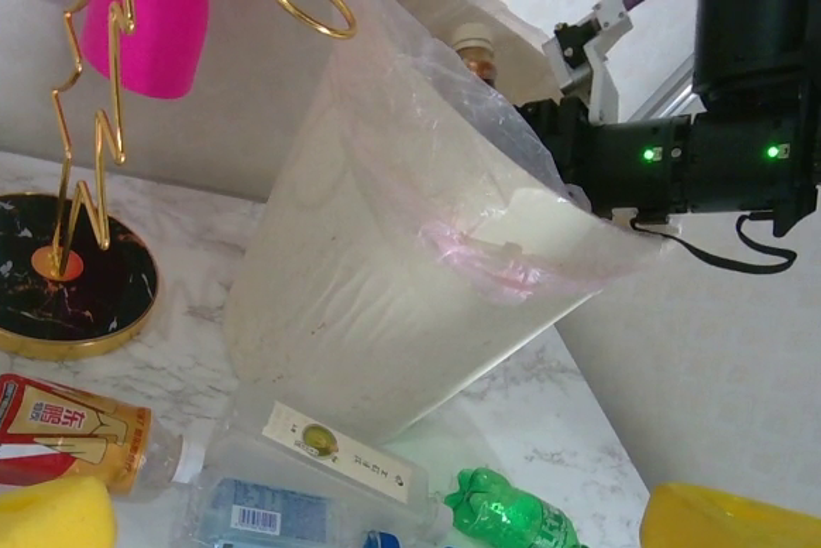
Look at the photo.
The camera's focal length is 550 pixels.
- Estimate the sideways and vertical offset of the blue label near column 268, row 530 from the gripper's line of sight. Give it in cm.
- The move is 7.0 cm to the left and 20.7 cm down.
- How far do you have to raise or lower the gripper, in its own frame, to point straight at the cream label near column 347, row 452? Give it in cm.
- The up/down offset of the cream label near column 347, row 452 from the tool axis, in the tool frame, is 21.0 cm down.
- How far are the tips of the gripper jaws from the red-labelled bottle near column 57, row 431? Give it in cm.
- Roughly 29.2 cm.
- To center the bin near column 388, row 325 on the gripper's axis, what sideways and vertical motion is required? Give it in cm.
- The in-plane displacement from the gripper axis to the bin near column 388, row 325 amounts to 0.5 cm to the right and 10.0 cm down.
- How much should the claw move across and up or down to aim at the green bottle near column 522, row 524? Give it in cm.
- 12.5 cm to the right and 30.4 cm down, roughly.
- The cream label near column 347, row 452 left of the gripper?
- yes
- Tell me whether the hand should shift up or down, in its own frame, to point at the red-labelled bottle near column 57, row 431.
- In the end effector's frame, pointing straight at the red-labelled bottle near column 57, row 431 requires the gripper to move down.
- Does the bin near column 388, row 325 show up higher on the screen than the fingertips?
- Yes.
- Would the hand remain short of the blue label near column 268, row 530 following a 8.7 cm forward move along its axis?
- yes
